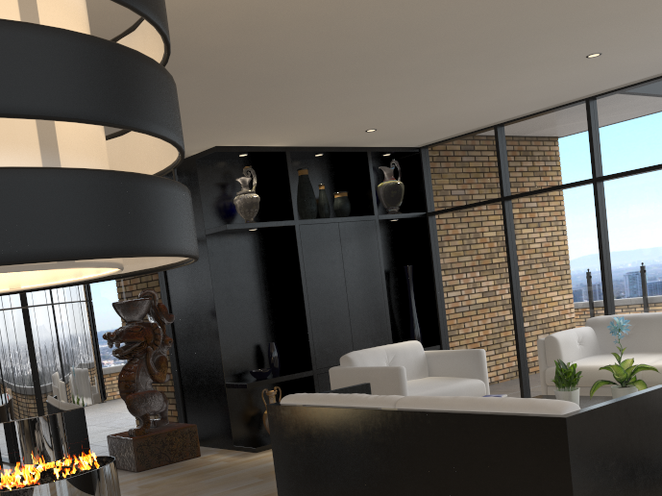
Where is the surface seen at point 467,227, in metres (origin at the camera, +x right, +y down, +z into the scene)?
(1.39, -0.20, 8.91)

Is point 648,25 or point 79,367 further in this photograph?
point 648,25

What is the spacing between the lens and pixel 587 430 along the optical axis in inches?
137

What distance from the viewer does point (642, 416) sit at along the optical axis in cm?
377

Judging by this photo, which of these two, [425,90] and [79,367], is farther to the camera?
[425,90]

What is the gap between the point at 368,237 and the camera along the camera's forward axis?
28.3 feet

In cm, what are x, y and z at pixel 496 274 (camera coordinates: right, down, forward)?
(165, 28, 866)

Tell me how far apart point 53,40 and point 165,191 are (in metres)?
0.15

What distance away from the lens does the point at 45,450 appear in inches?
180

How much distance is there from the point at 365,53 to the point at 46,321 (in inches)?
96.5

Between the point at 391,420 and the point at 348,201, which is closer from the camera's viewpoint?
the point at 391,420

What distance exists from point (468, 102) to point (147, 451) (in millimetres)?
4001

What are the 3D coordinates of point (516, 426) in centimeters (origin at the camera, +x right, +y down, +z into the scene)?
(79, 75, 359)

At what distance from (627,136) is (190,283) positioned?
160 inches

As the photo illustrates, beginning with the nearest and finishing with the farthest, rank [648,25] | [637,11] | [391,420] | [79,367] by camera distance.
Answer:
[391,420] → [79,367] → [637,11] → [648,25]

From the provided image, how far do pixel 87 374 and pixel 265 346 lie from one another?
3.47 metres

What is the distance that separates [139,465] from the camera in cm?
716

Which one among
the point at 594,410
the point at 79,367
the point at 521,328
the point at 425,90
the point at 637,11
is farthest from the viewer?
the point at 521,328

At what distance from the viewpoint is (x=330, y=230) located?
8.32m

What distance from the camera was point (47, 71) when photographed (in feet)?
1.97

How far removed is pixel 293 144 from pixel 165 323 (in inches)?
79.8

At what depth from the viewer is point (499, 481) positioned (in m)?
3.67

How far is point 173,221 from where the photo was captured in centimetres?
71
